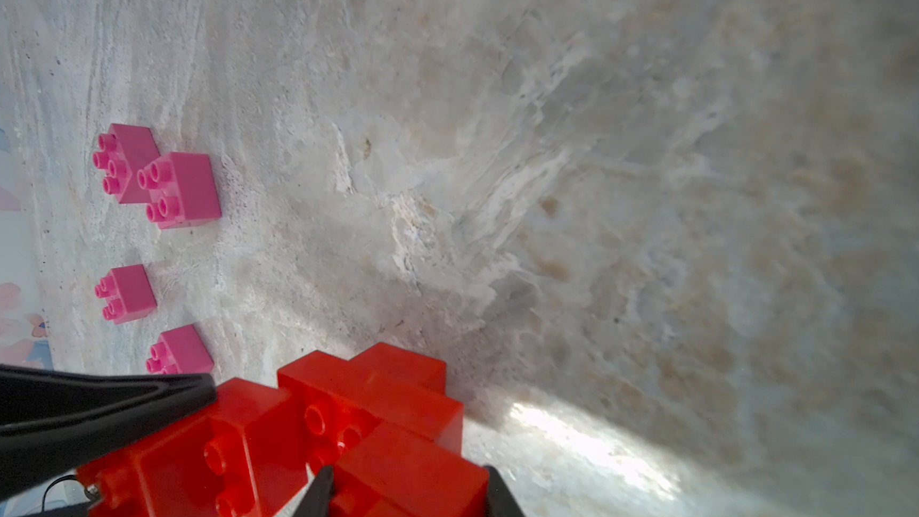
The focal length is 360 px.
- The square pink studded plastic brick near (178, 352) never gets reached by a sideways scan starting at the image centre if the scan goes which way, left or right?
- Right.
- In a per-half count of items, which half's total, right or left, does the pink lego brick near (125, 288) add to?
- Left.
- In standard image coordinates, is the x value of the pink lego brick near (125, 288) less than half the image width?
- Yes.
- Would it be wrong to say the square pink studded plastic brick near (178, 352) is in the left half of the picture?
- No.
